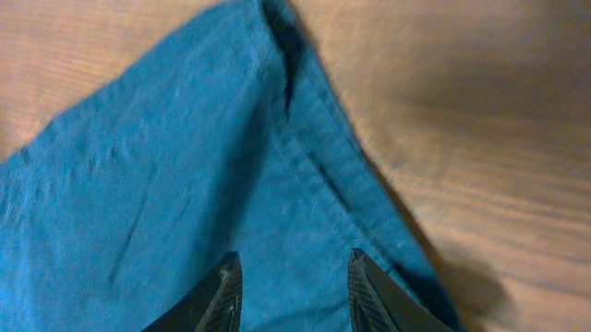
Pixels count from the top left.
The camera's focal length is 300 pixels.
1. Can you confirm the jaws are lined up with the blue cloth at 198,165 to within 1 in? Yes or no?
no
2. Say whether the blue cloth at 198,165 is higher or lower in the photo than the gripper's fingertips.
higher
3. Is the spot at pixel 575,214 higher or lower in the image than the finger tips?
higher
